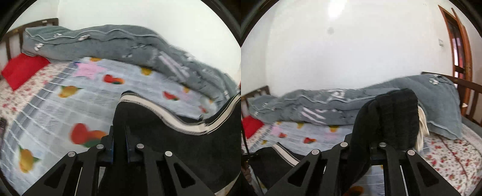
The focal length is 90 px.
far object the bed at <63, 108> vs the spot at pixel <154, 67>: The spot at pixel <154, 67>
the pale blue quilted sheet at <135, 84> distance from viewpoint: 34.7 centimetres
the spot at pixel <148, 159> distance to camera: 6.0 centimetres
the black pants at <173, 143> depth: 12.6 centimetres
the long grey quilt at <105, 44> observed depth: 39.5 centimetres
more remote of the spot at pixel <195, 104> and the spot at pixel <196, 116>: The spot at pixel <195, 104>
